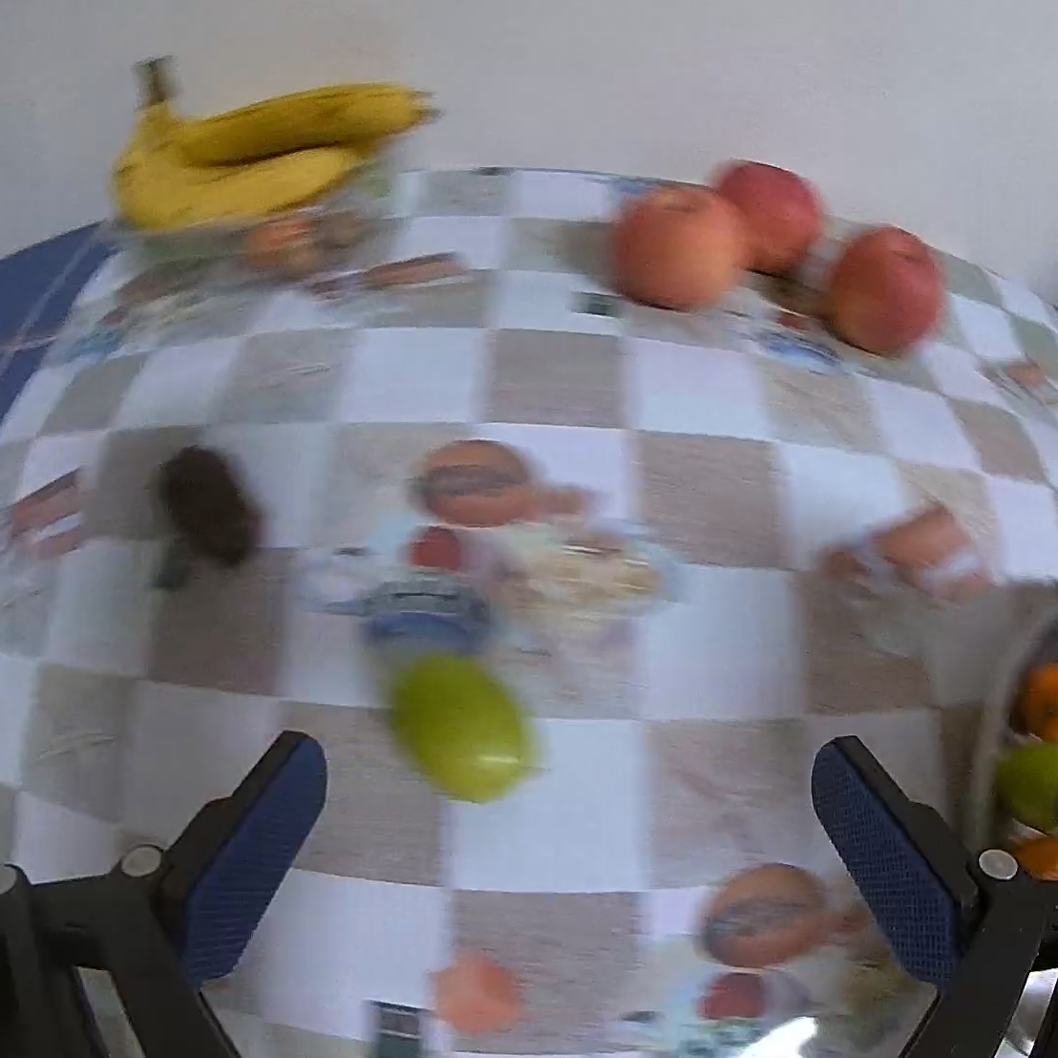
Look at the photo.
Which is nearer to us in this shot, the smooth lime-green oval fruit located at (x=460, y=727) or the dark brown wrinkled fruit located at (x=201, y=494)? The smooth lime-green oval fruit
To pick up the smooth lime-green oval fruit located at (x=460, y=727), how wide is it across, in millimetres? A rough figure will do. Roughly 49 mm
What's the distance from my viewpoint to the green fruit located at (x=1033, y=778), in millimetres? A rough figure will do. Roughly 176 mm
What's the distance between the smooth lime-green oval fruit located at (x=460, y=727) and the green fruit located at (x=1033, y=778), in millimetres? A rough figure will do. Roughly 233 mm
